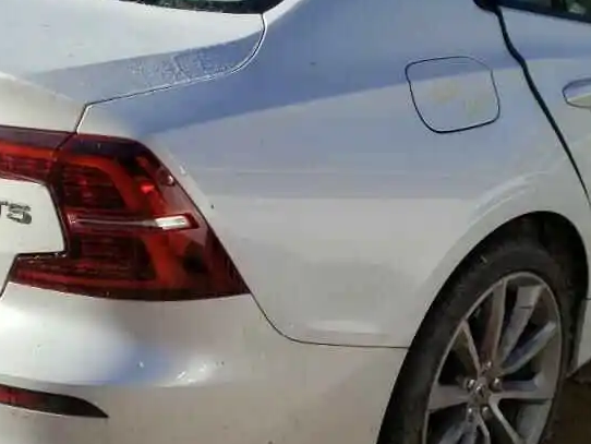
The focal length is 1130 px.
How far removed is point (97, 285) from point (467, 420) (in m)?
1.11

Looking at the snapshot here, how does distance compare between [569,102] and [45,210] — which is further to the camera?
[569,102]

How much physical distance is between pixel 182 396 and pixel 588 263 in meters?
1.34

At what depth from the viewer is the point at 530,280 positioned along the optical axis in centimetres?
267

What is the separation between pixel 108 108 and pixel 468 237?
86 cm

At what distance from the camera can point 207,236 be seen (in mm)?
1897

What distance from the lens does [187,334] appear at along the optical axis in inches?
75.1

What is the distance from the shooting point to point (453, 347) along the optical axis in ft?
8.28

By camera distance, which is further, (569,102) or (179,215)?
(569,102)

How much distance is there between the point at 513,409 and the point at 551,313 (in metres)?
0.26

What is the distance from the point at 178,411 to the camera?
192 cm

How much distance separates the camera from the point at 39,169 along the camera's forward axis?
6.12 ft

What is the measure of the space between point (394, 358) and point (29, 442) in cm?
74

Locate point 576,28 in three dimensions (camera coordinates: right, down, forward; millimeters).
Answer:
(686, -472, 2776)

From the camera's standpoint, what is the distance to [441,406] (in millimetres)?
2508

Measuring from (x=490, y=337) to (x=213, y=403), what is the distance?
2.93 ft

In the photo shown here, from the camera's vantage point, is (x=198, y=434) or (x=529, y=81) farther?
(x=529, y=81)

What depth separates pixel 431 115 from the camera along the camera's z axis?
2.30 m

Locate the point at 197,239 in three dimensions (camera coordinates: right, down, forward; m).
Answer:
(-0.16, 0.03, 1.89)

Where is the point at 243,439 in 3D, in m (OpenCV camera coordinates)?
(-0.09, 0.39, 2.03)

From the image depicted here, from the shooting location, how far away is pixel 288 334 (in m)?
2.03
